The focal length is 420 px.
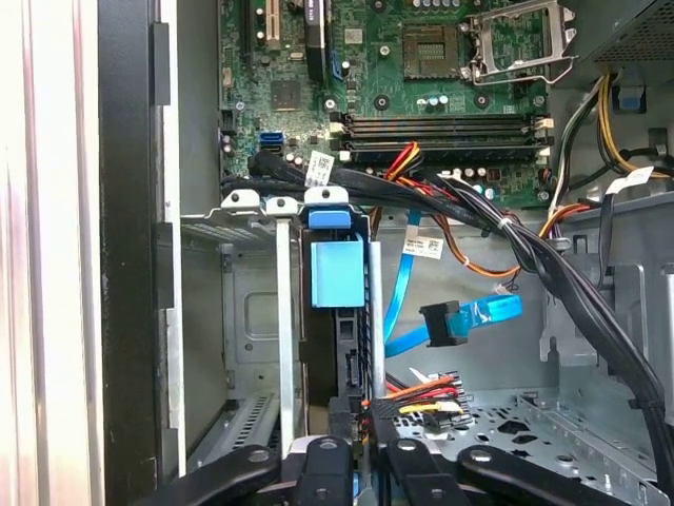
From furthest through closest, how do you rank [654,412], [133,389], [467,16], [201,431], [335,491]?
1. [467,16]
2. [201,431]
3. [654,412]
4. [133,389]
5. [335,491]

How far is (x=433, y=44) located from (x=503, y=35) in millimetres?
54

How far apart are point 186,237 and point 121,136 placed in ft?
0.300

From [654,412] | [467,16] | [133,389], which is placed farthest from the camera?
[467,16]

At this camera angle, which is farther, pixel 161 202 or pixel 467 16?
pixel 467 16

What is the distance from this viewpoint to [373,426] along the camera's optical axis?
0.138 meters

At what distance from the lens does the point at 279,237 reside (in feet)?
0.557

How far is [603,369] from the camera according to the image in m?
0.261

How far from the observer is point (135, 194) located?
149 millimetres

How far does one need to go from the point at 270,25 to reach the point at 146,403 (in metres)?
0.264

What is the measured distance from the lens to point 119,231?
0.149 metres

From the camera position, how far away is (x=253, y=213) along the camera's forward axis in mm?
179

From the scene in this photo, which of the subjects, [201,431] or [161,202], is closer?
[161,202]

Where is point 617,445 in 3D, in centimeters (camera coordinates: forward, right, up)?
(24.0, 16.5, -10.9)

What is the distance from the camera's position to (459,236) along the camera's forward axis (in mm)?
322

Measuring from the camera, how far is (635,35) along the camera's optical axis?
25.2 centimetres

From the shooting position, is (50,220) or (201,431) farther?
(50,220)

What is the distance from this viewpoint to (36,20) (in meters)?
0.327

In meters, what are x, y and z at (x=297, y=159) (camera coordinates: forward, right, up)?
(0.297, -0.026, 0.069)

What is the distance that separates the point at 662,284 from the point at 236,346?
262 millimetres

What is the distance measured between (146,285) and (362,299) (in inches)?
3.18

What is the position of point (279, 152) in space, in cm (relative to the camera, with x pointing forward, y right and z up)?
(30.2, -4.0, 7.6)

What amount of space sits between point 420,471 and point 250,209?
11.5 centimetres
